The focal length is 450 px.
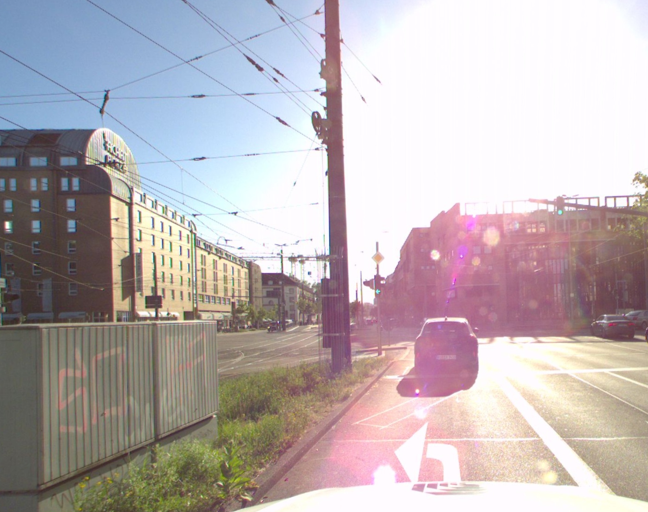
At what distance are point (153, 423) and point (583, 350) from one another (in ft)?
54.4

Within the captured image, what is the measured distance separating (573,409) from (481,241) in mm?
69073

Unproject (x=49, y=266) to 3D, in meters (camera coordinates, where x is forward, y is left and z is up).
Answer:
(70.85, 34.15, -2.14)

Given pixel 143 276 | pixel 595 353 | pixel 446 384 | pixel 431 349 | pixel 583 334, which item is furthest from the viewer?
pixel 143 276

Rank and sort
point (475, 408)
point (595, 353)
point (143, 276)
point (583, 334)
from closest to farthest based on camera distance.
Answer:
point (475, 408) → point (595, 353) → point (583, 334) → point (143, 276)

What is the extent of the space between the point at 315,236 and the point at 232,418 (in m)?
17.5

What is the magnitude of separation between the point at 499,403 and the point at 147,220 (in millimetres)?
79654

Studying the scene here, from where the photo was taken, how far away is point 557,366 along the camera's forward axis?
11257 millimetres

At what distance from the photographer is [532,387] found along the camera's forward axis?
817 centimetres

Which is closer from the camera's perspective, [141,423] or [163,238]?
[141,423]

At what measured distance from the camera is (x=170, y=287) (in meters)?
87.9

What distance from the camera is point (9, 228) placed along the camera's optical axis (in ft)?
237

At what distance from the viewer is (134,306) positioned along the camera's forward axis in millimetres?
74541

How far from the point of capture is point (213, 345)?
5.65 m

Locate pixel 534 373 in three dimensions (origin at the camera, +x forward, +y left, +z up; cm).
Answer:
(1004, -518, -283)

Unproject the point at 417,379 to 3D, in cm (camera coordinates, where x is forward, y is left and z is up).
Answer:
(1020, -222, -287)

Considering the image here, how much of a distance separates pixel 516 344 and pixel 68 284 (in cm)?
6480

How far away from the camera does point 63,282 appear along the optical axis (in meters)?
70.3

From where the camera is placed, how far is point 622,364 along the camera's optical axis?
10779 mm

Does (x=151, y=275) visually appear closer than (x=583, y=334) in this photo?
No

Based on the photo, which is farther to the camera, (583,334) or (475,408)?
(583,334)

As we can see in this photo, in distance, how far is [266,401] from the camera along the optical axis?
26.2ft

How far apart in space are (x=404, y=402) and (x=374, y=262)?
1156 centimetres
